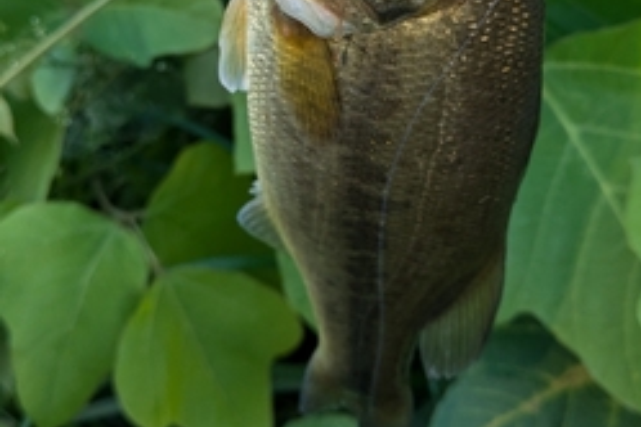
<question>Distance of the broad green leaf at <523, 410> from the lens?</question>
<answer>roughly 0.735 meters</answer>
